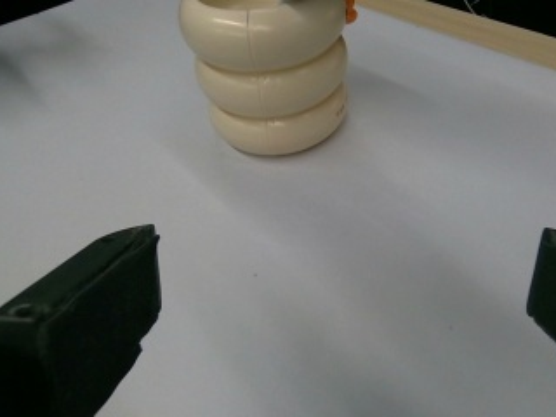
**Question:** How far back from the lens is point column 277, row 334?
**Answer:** Along the camera's viewing axis, point column 277, row 334 is 18.8 cm out.

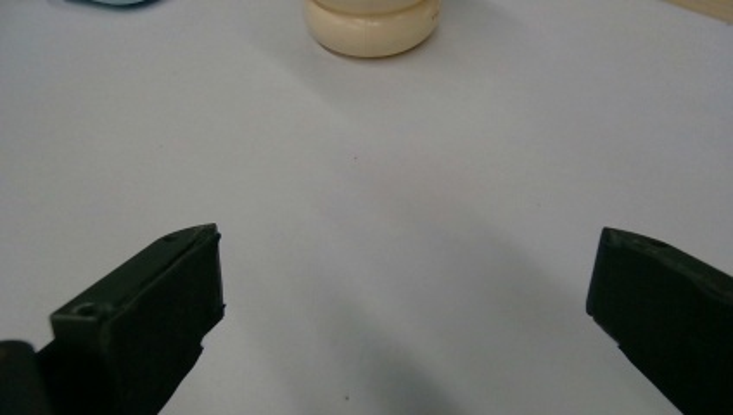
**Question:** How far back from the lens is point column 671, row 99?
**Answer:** Along the camera's viewing axis, point column 671, row 99 is 23.6 cm out.

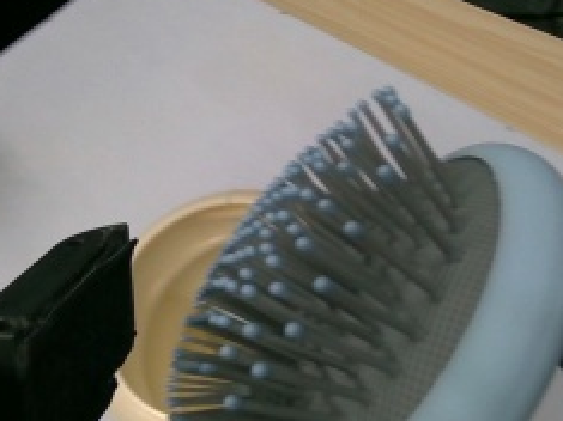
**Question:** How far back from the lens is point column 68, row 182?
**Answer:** Along the camera's viewing axis, point column 68, row 182 is 36.9 cm out.

